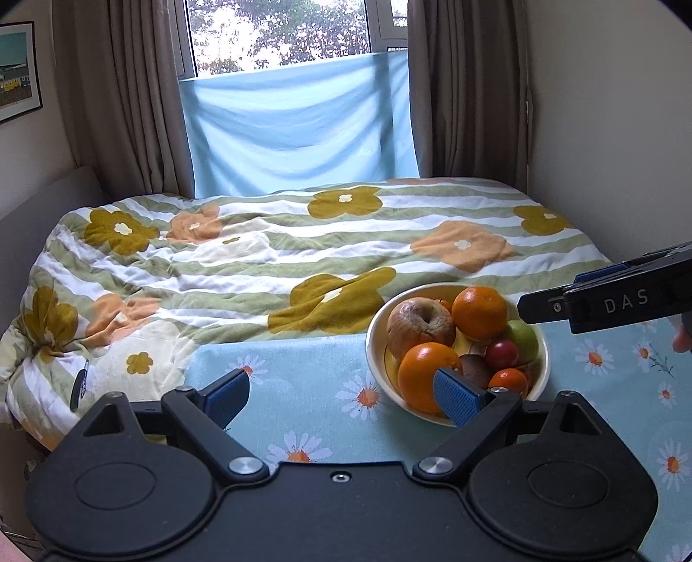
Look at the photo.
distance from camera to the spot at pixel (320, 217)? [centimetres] It's roughly 105.2 centimetres from the lens.
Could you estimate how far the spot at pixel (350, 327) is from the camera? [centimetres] That's 64.7 centimetres.
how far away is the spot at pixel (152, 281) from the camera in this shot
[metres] It's 0.885 metres away.
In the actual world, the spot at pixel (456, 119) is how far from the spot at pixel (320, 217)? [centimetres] 81.9 centimetres or so.
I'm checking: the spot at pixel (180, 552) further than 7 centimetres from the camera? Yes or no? No.
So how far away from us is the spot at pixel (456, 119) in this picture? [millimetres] Approximately 1225 millimetres.
